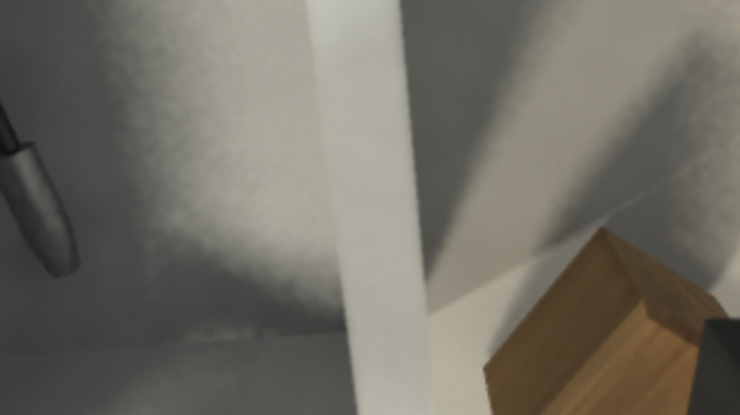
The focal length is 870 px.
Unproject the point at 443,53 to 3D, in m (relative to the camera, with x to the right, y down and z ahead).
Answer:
(0.011, -0.023, 0.129)

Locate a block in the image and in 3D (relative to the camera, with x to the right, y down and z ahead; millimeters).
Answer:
(604, 380), at (32, 23, 121)

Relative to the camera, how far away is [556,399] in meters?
0.124

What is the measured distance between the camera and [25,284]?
0.466 feet

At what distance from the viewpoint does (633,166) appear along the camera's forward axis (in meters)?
0.136

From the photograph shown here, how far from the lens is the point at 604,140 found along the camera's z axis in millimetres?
134

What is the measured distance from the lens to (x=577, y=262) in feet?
0.455

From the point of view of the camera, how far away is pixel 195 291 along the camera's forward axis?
0.467ft

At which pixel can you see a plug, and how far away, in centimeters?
(25, 181), 12.7 centimeters

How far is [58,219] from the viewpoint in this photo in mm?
131

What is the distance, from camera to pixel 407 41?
128 millimetres
